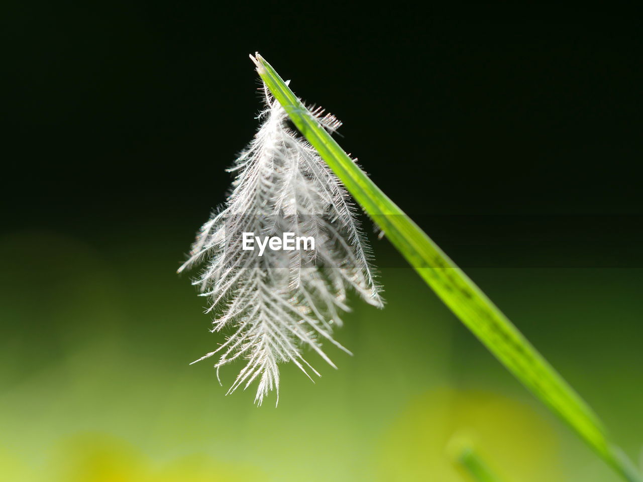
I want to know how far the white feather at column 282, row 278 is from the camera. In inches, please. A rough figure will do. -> 2 in, roughly.
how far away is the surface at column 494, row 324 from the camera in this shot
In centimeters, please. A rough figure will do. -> Roughly 3 cm from the viewpoint.
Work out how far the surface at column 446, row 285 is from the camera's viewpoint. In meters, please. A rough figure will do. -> Roughly 0.03 m from the viewpoint.
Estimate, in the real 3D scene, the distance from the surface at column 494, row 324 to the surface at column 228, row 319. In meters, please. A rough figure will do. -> Somewhere around 0.03 m.
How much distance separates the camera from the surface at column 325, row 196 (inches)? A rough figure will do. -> It's roughly 2 in from the lens.
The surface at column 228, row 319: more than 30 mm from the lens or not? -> yes
